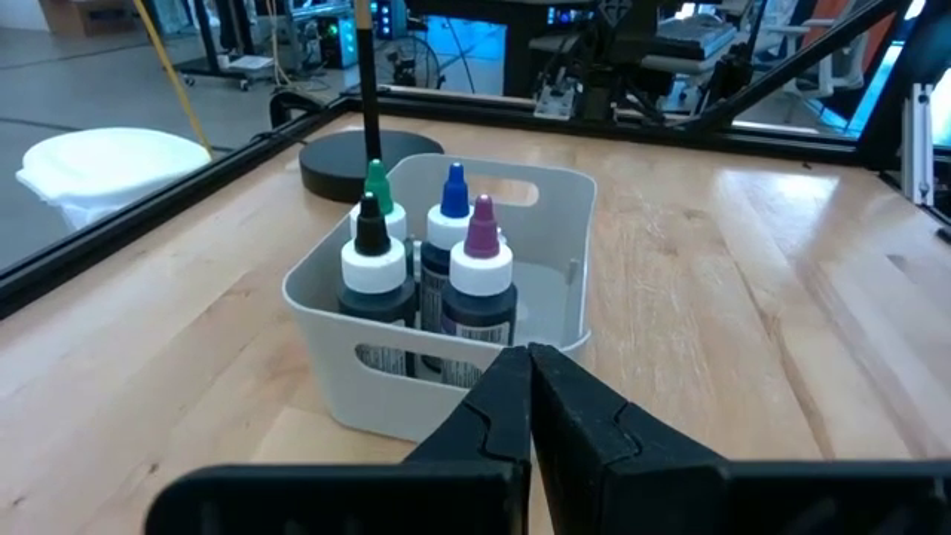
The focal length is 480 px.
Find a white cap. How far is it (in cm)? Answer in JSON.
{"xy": [375, 274], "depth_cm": 19.7}
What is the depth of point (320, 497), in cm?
3.5
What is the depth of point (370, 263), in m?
0.197
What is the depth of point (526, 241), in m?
0.370
